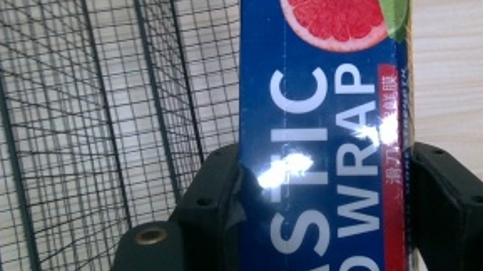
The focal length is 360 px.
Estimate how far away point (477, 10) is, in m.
0.369
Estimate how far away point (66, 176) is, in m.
0.316
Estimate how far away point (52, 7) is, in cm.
31.8
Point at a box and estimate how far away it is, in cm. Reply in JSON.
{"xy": [326, 117], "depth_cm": 7.9}
